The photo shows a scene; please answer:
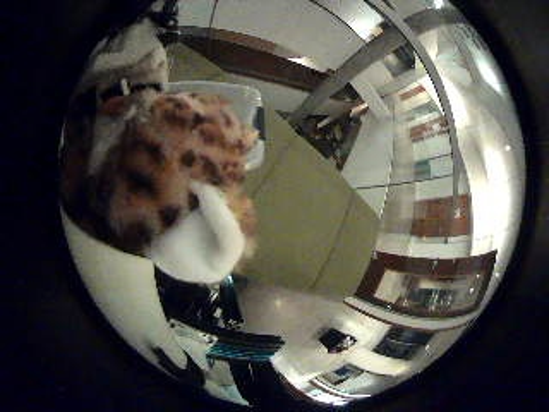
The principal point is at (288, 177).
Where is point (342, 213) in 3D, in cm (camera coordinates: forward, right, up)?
(78.2, 33.0, -24.4)

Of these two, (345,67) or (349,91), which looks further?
(349,91)

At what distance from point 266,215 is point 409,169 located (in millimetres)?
3217

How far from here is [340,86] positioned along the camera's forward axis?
3785 millimetres

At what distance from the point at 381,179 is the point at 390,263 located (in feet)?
6.050

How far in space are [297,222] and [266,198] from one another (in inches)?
7.86

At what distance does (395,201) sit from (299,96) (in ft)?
14.769

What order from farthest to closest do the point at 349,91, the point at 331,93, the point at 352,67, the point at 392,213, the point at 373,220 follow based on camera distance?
the point at 349,91 → the point at 331,93 → the point at 352,67 → the point at 392,213 → the point at 373,220

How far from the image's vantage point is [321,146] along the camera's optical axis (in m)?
5.157

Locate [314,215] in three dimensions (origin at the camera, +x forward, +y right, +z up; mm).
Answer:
(674, 127, -213)

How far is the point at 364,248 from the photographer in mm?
865

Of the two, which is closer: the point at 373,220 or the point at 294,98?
the point at 373,220

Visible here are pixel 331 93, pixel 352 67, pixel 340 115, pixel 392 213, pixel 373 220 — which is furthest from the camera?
pixel 340 115

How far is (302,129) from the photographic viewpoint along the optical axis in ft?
16.219

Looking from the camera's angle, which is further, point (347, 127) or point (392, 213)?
point (347, 127)

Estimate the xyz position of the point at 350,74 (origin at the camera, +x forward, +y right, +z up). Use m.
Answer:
(3.258, 1.951, 3.324)

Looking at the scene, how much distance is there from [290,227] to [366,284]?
1876 mm

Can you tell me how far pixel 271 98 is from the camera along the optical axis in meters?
4.252

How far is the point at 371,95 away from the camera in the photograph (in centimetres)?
363.2

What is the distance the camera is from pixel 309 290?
0.585 metres

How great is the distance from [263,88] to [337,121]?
3.549 metres

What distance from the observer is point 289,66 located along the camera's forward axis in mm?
3294

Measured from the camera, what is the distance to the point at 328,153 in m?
5.062
